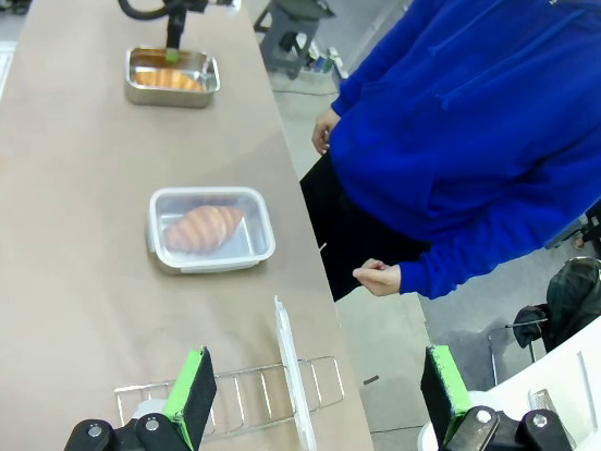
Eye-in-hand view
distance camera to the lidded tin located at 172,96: 71.4 centimeters.
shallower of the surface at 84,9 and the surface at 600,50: The surface at 600,50.
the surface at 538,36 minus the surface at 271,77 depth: -195.8 centimeters.
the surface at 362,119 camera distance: 70.8 centimeters.
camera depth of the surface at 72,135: 61.6 centimeters.
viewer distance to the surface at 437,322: 199.2 centimeters.
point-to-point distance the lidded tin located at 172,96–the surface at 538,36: 63.7 centimeters.
